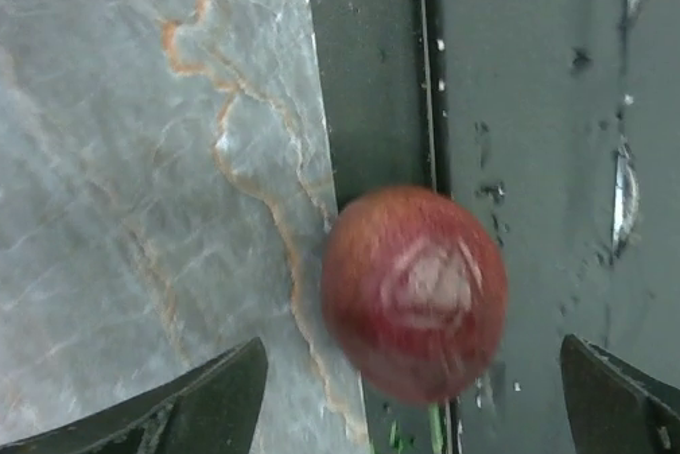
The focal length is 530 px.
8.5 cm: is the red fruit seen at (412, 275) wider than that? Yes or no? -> no
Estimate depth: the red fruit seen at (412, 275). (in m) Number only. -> 0.135
